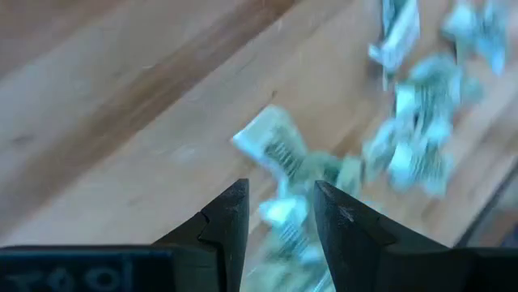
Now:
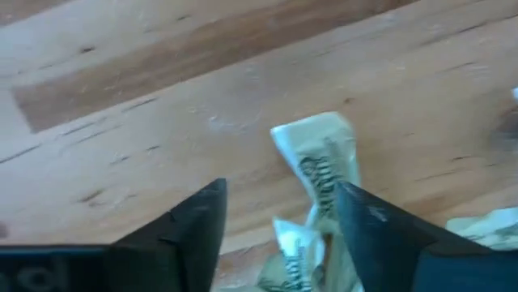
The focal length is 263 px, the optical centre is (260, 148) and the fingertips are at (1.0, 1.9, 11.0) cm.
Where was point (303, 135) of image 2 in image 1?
[258, 131]
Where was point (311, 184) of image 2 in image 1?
[277, 164]
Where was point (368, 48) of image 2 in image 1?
[275, 49]
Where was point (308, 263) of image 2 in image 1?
[294, 222]
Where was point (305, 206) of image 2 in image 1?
[274, 185]
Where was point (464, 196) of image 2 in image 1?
[364, 125]
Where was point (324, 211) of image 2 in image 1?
[290, 179]
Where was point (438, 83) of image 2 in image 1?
[325, 58]
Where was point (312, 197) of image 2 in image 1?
[279, 175]
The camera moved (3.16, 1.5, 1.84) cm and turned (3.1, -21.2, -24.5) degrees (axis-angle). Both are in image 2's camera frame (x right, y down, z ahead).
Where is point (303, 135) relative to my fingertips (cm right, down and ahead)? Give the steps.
Same point in image 1: (258, 131)
Lens distortion: small
Corrected for the turn = (258, 131) rotated by (-3.1, 21.2, 24.5) degrees = (361, 167)
Disparity in x = 361 - 303 = 58 px
Pixels from centre = 361 - 260 = 101 px
Depth = (focal length · move right - pixels from centre · move ahead) / disparity = (263 · 3.16 - 101 · 1.84) / 58 = (831.08 - 185.84) / 58 = 645.24 / 58 = 11.1 cm
Right of the camera = (x - centre x) · depth / focal length = (303 - 260) · 11.1 / 263 = 1.8 cm
Down from the camera = (y - centre y) · depth / focal length = (135 - 148) · 11.1 / 263 = -0.5 cm
Offset = (right, down, depth) - fingertips = (1.8, -0.5, 11.1) - (1.0, 1.9, 11.0) = (0.8, -2.4, 0.1) cm
Would closing now pinch that exact spot? no
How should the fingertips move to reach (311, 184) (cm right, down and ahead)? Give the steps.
Same point in image 1: (277, 164)
Lens distortion: small
Corrected for the turn = (277, 164) rotated by (-3.1, 21.2, 24.5) degrees = (366, 208)
Disparity in x = 366 - 311 = 55 px
Pixels from centre = 366 - 260 = 106 px
Depth = (focal length · move right - pixels from centre · move ahead) / disparity = (263 · 3.16 - 106 · 1.84) / 55 = (831.08 - 195.04) / 55 = 636.04 / 55 = 11.6 cm
Right of the camera = (x - centre x) · depth / focal length = (311 - 260) · 11.6 / 263 = 2.2 cm
Down from the camera = (y - centre y) · depth / focal length = (184 - 148) · 11.6 / 263 = 1.6 cm
Offset = (right, down, depth) - fingertips = (2.2, 1.6, 11.6) - (1.0, 1.9, 11.0) = (1.2, -0.3, 0.6) cm
Would closing now pinch that exact spot? maybe
